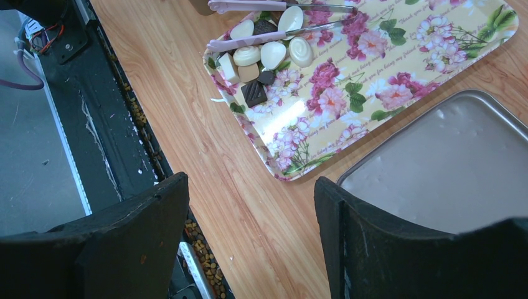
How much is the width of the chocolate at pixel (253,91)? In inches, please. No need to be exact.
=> 1 inch.
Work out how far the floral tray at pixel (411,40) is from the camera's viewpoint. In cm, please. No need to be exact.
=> 30 centimetres.
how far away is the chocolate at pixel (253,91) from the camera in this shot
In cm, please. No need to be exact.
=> 33 centimetres.
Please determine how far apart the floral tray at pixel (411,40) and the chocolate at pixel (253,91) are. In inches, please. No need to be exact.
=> 7 inches.
